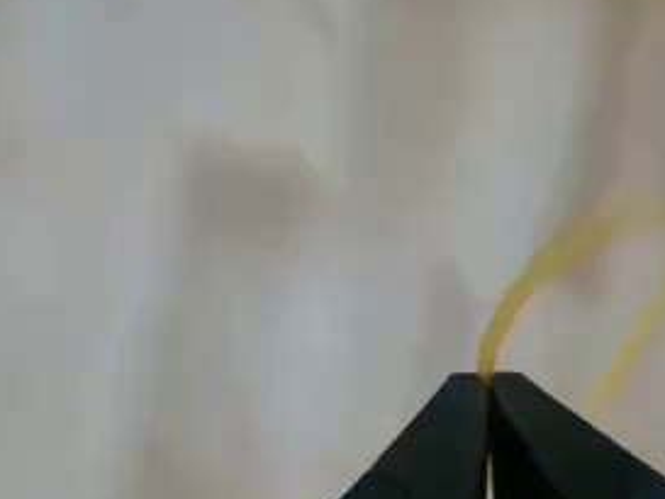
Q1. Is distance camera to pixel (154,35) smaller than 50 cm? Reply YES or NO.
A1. YES

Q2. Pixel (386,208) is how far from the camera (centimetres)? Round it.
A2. Estimated at 24 cm.

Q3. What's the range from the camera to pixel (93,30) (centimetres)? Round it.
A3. 27 cm, roughly.

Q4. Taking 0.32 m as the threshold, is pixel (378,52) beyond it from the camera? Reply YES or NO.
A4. NO

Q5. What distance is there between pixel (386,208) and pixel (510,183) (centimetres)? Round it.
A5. It comes to 4 cm.

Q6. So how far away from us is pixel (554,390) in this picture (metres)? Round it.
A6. Approximately 0.22 m.

